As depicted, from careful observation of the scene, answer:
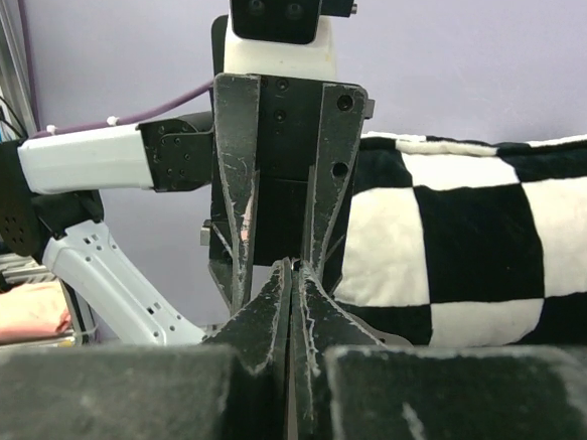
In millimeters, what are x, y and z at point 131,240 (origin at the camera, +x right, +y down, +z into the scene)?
(-277, 34, 745)

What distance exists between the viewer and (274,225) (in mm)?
232

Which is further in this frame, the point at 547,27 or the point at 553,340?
the point at 547,27

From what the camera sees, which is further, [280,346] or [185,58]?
[185,58]

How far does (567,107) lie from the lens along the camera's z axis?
0.72 meters

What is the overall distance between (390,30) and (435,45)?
0.08m

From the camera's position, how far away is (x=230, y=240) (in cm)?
21.8

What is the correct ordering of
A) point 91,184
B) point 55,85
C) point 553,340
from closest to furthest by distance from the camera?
point 91,184 → point 553,340 → point 55,85

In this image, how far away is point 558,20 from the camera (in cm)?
67.8

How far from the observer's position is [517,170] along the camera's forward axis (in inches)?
23.40

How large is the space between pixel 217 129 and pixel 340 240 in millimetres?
83

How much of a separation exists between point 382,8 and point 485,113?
0.788 ft

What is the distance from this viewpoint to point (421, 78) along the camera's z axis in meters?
0.69

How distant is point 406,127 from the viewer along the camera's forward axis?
71.4 centimetres

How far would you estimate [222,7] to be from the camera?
636mm

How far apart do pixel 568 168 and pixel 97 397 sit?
2.257ft

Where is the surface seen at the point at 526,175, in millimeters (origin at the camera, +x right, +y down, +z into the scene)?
(316, -60, 586)

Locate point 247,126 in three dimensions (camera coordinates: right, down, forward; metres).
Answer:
(-0.021, -0.043, 0.200)

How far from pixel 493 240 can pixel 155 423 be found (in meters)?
0.59

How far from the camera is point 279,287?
0.378ft

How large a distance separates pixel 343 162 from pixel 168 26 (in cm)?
55.1

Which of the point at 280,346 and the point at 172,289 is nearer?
the point at 280,346

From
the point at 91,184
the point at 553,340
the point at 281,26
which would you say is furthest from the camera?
the point at 553,340
